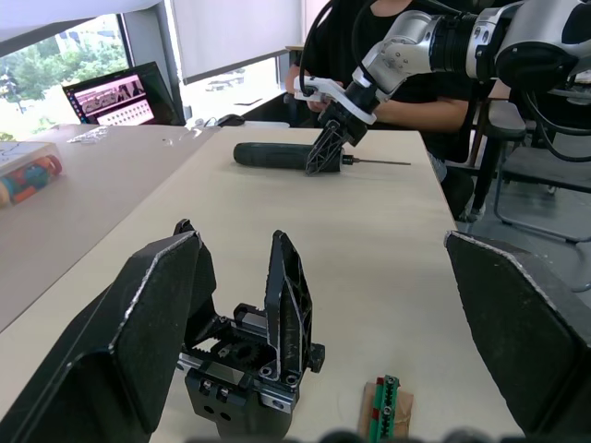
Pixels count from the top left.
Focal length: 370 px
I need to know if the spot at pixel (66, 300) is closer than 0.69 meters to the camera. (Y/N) Y.
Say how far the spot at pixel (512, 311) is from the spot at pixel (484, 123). Approx. 0.991 meters.
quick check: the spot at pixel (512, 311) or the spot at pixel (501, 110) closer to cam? The spot at pixel (512, 311).
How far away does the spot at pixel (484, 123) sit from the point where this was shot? Approx. 0.920 meters.
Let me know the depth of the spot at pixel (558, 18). Approx. 0.299 meters.
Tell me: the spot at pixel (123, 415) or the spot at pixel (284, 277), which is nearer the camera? The spot at pixel (123, 415).
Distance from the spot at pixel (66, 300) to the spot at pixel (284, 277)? Approx. 0.259 meters.
